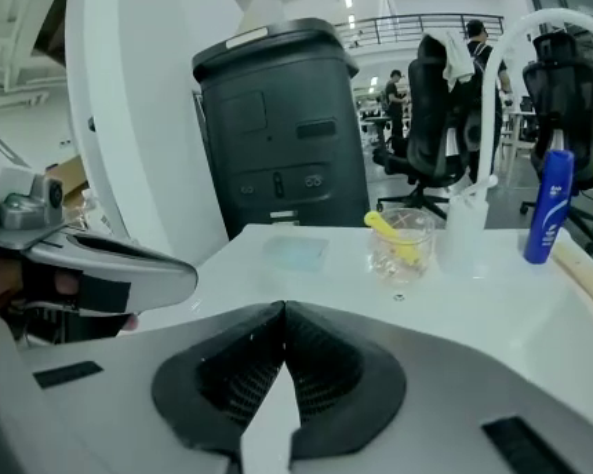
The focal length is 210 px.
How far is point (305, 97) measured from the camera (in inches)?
20.42

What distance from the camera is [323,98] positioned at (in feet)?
1.701

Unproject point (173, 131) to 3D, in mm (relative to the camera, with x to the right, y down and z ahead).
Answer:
(-343, -282, 473)

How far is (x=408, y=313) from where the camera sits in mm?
266

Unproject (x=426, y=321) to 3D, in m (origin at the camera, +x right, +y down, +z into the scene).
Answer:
(0.170, 0.116, 0.249)

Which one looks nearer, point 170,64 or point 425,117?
point 170,64

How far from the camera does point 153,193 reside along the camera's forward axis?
0.449m

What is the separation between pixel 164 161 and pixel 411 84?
1.159m

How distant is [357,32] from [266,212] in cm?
614.0

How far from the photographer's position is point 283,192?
668mm

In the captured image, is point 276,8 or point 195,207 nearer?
point 195,207

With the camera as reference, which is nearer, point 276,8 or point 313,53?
point 313,53

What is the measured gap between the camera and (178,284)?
12.9cm

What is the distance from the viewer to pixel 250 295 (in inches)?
13.43

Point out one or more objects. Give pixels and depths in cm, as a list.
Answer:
- soap (295,252): 40.7 cm
- cup (401,241): 29.2 cm

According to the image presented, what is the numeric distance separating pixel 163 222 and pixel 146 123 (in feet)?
0.847

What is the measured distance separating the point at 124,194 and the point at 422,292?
0.719 metres

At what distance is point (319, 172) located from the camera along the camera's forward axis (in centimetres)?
62.3
